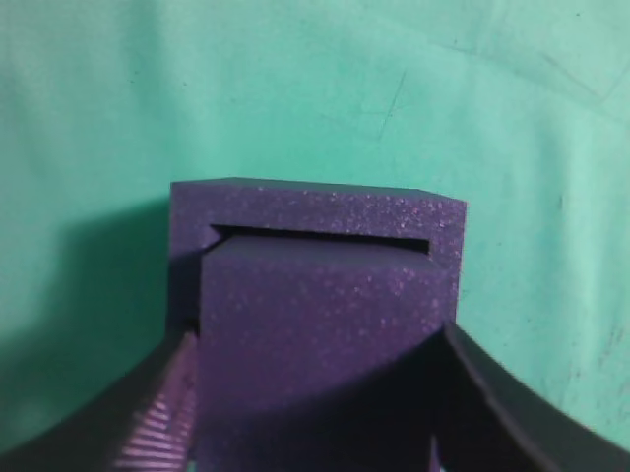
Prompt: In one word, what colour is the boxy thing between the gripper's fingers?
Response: Purple

Prompt: Determine whether the surface at 468,197 is located at a distance greater than 10 cm from the camera.
Response: Yes

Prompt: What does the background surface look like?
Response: Green, with faint creases and marks

Prompt: Estimate the camera's range to the surface at 598,394. Measure in cm. Leave out the unit.
Response: 22.1

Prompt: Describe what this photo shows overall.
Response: A dark purple, boxy object with a speckled surface fills the lower middle of the view, with a squarish frame-like part behind it. Dark, blurry gripper fingers come in from the lower left and lower right. Behind everything is a green surface with a few creases and scuffs.

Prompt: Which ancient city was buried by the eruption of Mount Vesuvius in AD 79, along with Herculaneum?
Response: Pompeii

Prompt: distance between the surface at 598,394 and the point at 315,335 (cm)? Leave out the unit.
Response: 18.3

Prompt: Give an estimate of the distance between the surface at 363,22 and the surface at 323,282. Measure in cm. Leave out the unit.
Response: 14.7

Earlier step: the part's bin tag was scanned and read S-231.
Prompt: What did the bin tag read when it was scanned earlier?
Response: S-231

